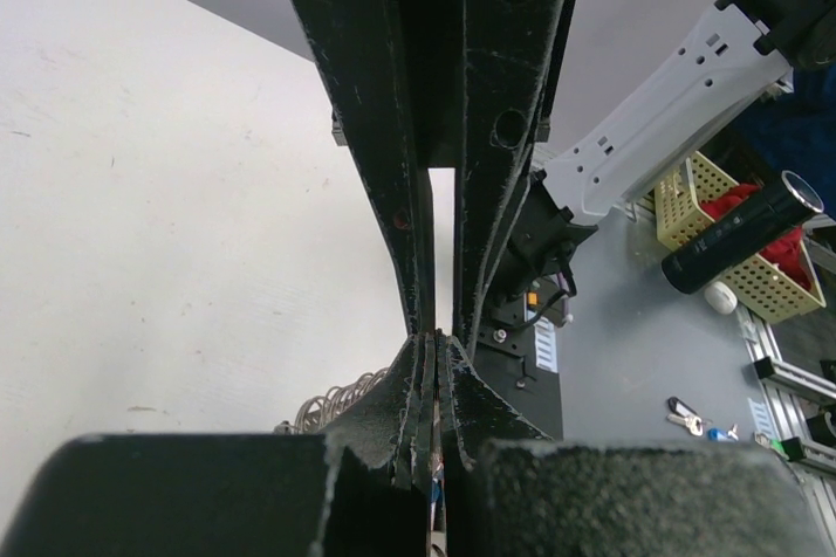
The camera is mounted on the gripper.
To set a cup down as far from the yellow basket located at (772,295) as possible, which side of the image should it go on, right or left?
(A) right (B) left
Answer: B
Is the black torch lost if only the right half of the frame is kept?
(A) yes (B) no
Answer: B
